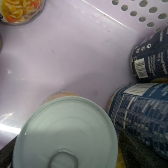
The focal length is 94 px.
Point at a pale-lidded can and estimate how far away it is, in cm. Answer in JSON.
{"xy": [66, 128], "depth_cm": 7.0}
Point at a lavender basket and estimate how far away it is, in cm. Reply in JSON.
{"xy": [143, 13], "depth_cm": 12.1}
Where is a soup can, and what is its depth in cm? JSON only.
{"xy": [20, 11], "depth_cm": 10.6}
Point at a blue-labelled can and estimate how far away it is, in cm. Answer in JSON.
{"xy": [164, 116], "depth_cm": 6.5}
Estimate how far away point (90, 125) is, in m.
0.07
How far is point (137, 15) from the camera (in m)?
0.13
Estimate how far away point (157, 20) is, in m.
0.12
